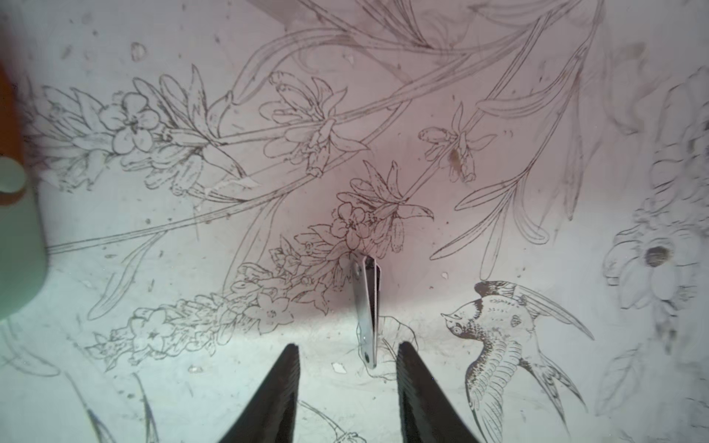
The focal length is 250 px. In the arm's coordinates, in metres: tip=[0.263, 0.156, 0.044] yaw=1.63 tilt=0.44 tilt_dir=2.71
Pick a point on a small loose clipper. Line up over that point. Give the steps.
Small loose clipper: pixel (366, 311)
Spot straight below the gripper: (335, 314)
Gap right in the picture ≈ 0.016 m
Gap up in the picture ≈ 0.002 m
Picture right, in the arm's axes = (cos(yaw), sin(yaw)) = (cos(1.63), sin(1.63)) = (-0.059, 0.998)
Picture up, in the arm's axes = (-sin(yaw), cos(yaw)) = (-0.998, -0.059)
Move = gap right · picture right + gap up · picture up = 0.016 · (-0.059, 0.998) + 0.002 · (-0.998, -0.059) = (-0.003, 0.016) m
Goal = tip + move = (0.263, 0.156) + (-0.003, 0.016) = (0.260, 0.172) m
Length of the move = √((-0.003)² + 0.016²) = 0.016 m
Lined up before moving (within 0.02 m)? 0.016 < 0.02, so yes
